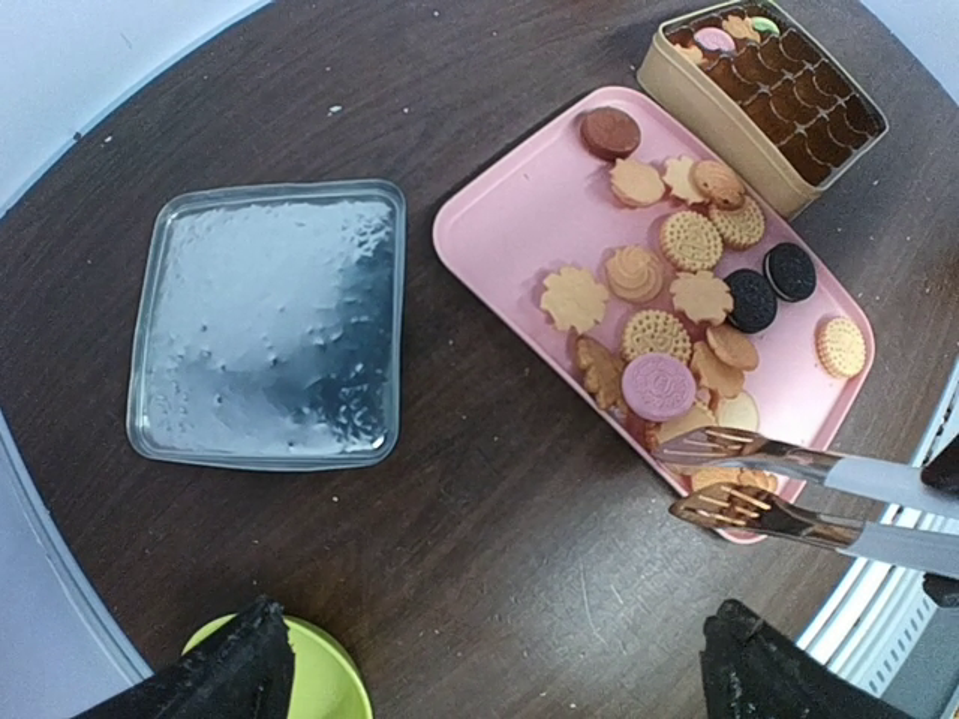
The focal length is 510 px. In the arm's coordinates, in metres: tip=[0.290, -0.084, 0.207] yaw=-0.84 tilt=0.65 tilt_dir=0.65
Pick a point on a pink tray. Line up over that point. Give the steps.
Pink tray: at (541, 213)
Where the gripper would land: (475, 540)
Gap right in the image ~ 0.041 m
Gap up in the image ~ 0.212 m
Image right, in the arm's axes = (cos(yaw), sin(yaw)) = (cos(-0.84), sin(-0.84)) = (0.667, -0.745)
Image up, in the arm's axes = (-sin(yaw), cos(yaw)) = (0.745, 0.667)
Move = gap right * image right + gap up * image up = 0.041 * (0.667, -0.745) + 0.212 * (0.745, 0.667) = (0.185, 0.111) m
Goal = tip + move = (0.290, -0.084) + (0.185, 0.111) = (0.475, 0.027) m
Distance to move = sqrt(0.185**2 + 0.111**2) = 0.216 m
Lined up before the move (within 0.02 m)? 0.216 >= 0.02, so no
